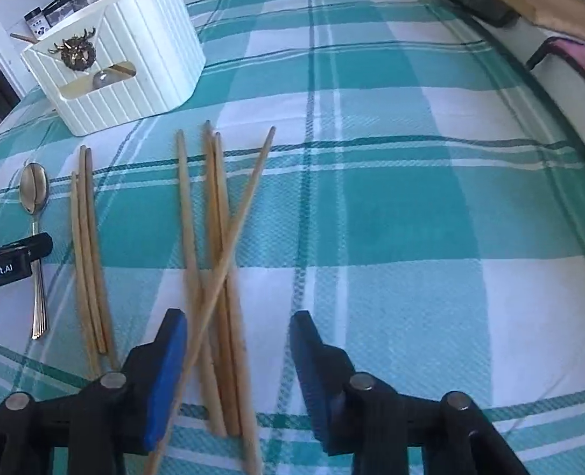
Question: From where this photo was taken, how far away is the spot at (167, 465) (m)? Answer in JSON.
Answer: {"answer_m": 0.119}

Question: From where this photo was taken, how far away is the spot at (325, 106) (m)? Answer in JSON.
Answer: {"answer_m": 0.253}

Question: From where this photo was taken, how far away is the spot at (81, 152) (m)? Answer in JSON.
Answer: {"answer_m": 0.273}

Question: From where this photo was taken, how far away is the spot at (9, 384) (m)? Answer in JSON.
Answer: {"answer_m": 0.144}

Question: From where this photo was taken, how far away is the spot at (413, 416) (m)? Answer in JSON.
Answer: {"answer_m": 0.072}

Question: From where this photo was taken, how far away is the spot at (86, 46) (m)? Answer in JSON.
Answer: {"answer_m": 0.216}

